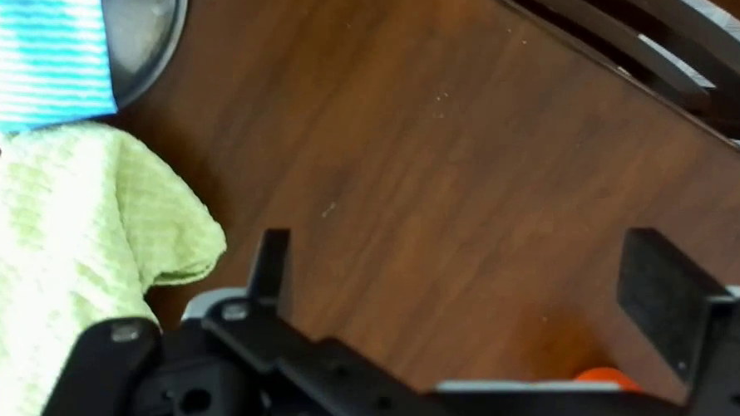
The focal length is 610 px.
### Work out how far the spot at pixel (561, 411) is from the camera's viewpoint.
The spot at pixel (561, 411) sits about 95 millimeters away.

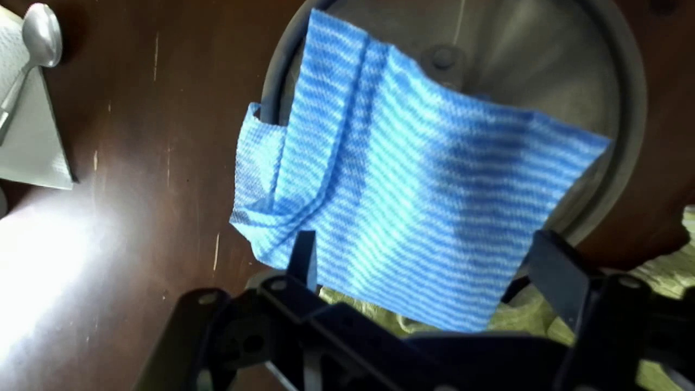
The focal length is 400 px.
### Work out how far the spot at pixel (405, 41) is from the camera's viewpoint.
The spot at pixel (405, 41) sits about 262 millimeters away.

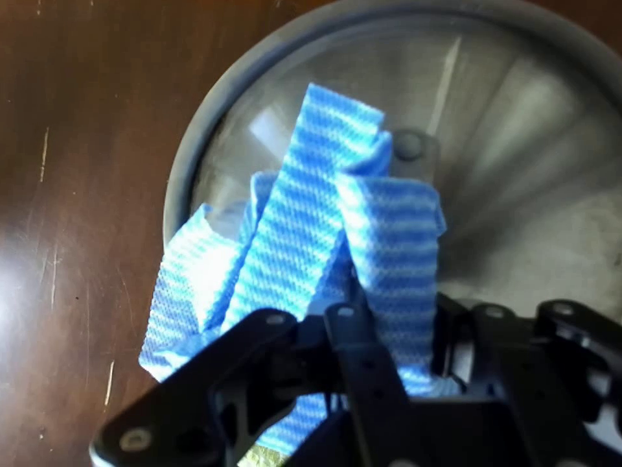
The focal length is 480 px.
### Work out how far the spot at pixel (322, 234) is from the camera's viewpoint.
The spot at pixel (322, 234) sits about 165 millimeters away.

